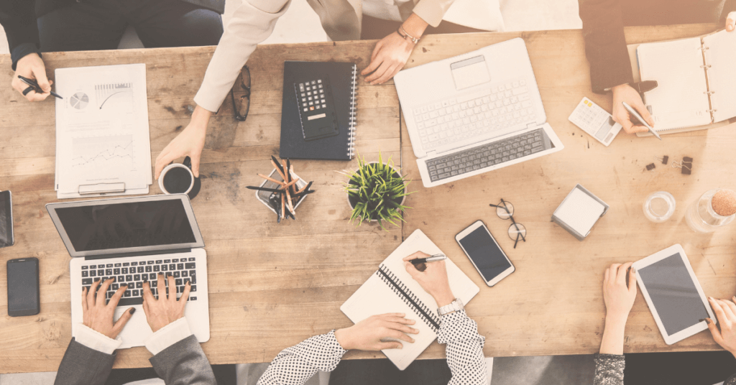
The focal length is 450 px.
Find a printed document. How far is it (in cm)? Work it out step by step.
Location: (102, 131)
Edges: (100, 195), (103, 65)
Span in pixels = sqrt((103 - 100)**2 + (195 - 65)**2) = 130 px
Real span ~ 30.9 cm
Depth = focal length * real span / span in pixels = 450 * 30.9 / 130 = 107.0 cm
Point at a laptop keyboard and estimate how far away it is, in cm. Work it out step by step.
Location: (474, 114)
Edges: (418, 130), (530, 96)
Span in pixels = sqrt((530 - 418)**2 + (130 - 96)**2) = 117 px
Real span ~ 27.1 cm
Depth = focal length * real span / span in pixels = 450 * 27.1 / 117 = 104.2 cm
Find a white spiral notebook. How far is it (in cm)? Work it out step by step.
Location: (406, 297)
Edges: (382, 351), (441, 251)
Span in pixels = sqrt((441 - 382)**2 + (351 - 251)**2) = 116 px
Real span ~ 26.6 cm
Depth = focal length * real span / span in pixels = 450 * 26.6 / 116 = 103.2 cm
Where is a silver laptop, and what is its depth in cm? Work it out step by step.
Location: (474, 113)
Edges: (407, 126), (541, 99)
Span in pixels = sqrt((541 - 407)**2 + (126 - 99)**2) = 137 px
Real span ~ 31.7 cm
Depth = focal length * real span / span in pixels = 450 * 31.7 / 137 = 104.1 cm
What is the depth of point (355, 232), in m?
1.037
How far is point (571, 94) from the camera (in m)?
1.055
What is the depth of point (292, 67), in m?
1.065
